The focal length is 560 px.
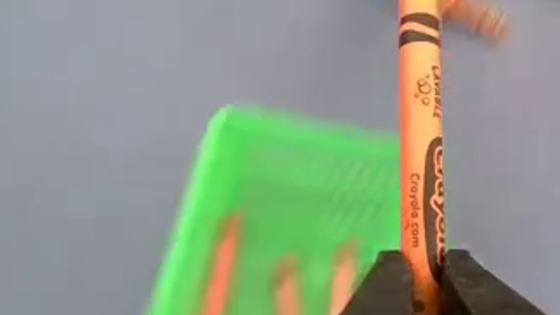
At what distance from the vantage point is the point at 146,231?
0.297 meters

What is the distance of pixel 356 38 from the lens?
0.430m

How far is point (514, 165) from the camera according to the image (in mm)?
362

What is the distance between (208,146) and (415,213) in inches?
7.00

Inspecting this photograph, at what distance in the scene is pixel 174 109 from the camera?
1.169ft

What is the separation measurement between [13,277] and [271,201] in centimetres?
12.4

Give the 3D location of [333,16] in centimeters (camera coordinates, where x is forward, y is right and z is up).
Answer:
(44.4, 4.3, 11.0)

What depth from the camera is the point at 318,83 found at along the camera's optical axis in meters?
0.390

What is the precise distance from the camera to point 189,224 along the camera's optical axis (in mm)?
254

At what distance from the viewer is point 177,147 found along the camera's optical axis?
33.6 cm

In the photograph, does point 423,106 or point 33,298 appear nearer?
point 423,106

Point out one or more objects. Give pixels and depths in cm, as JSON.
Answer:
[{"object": "orange crayon", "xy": [418, 108], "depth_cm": 11.0}]

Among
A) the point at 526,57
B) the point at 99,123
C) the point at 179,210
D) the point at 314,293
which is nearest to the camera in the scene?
the point at 314,293

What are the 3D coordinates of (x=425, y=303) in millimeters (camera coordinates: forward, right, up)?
(97, 26, -26)

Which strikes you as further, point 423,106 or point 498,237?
point 498,237

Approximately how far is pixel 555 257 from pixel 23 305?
28.1cm

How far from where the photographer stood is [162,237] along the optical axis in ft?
0.970

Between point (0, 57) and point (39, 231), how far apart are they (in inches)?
5.14
